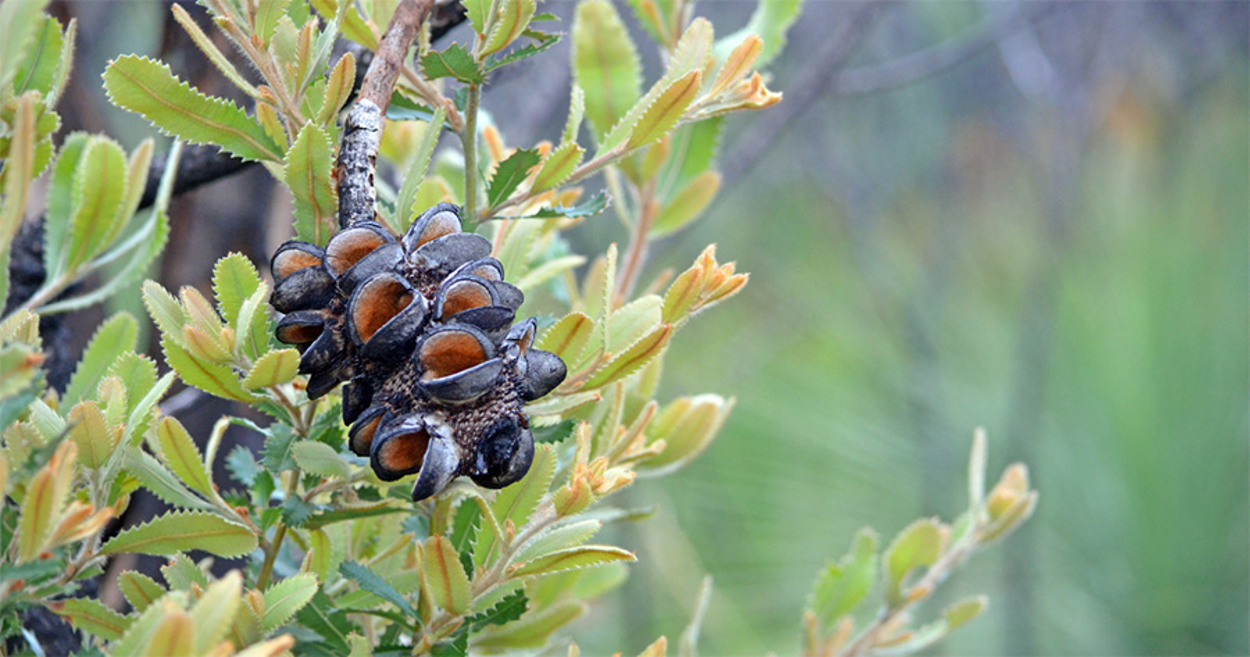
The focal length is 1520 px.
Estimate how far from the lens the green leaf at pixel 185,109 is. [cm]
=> 48.2 cm
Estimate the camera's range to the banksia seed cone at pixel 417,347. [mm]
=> 432 mm
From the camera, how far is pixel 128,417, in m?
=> 0.480 m
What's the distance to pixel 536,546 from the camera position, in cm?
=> 47.8 cm
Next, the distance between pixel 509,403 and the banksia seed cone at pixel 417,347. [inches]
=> 1.2 in
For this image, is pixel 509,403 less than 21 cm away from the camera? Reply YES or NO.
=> NO
